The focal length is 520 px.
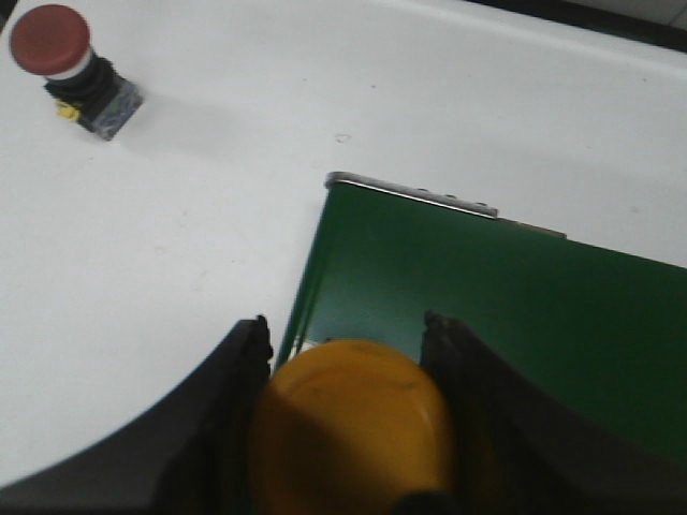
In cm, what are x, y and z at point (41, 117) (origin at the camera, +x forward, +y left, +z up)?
(32.6, 18.6, 7.1)

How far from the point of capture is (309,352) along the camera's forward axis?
0.106m

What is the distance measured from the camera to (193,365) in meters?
0.289

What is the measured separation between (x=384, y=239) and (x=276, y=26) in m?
0.185

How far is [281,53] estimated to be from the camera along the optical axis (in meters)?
0.340

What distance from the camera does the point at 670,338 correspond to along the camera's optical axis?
231 millimetres

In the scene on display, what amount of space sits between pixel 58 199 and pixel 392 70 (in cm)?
21.8

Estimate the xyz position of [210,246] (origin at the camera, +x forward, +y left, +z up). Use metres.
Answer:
(0.306, 0.078, -0.007)

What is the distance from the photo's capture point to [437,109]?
33.2cm

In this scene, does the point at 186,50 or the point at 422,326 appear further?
the point at 186,50

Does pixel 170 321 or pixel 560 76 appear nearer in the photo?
pixel 170 321

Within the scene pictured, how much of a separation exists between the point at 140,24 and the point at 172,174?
0.354 ft

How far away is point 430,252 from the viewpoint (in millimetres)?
239

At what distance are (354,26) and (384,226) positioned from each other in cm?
17.0

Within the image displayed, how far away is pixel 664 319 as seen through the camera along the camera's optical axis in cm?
23.3

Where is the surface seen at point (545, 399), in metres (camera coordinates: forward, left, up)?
(0.086, -0.033, -0.027)

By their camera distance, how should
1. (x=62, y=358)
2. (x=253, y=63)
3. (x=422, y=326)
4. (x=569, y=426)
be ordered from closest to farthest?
(x=569, y=426), (x=422, y=326), (x=62, y=358), (x=253, y=63)

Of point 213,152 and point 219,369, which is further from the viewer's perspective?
point 213,152

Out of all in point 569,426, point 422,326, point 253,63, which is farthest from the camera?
point 253,63

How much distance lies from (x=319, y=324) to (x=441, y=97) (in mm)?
179

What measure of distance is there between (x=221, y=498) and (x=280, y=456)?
15 millimetres

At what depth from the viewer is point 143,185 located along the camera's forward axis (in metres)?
0.315

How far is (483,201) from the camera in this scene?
0.317m
